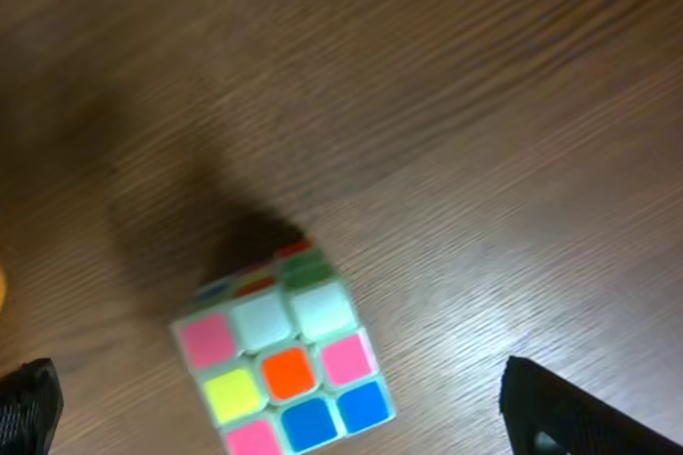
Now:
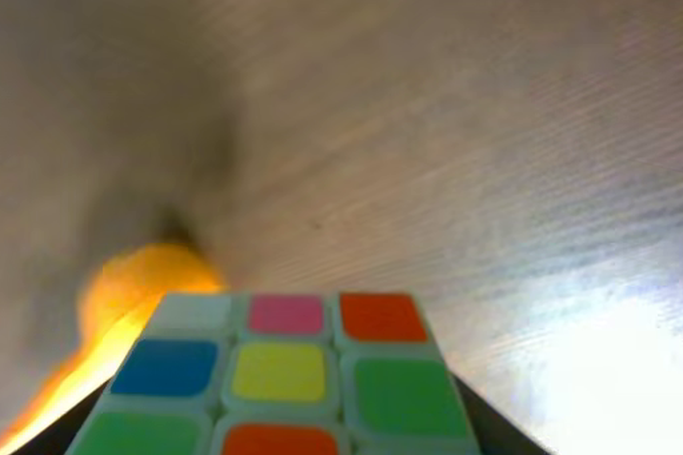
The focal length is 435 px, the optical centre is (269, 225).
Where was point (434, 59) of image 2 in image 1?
out of view
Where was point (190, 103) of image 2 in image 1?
out of view
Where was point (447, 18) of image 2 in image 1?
out of view
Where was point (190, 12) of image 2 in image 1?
out of view
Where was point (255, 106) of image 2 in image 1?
[24, 44]
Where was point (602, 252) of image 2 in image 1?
[397, 164]
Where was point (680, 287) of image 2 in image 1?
[465, 187]
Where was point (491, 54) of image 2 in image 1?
out of view
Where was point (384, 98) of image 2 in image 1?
[167, 26]
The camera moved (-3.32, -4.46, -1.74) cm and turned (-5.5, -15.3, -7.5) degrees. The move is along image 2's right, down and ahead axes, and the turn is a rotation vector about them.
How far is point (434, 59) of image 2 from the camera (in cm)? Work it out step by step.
In image 1: out of view, so can't triangulate
Depth ≈ 18.0 cm
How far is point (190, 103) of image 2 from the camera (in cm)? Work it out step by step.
In image 1: out of view, so can't triangulate
Depth ≈ 21.0 cm
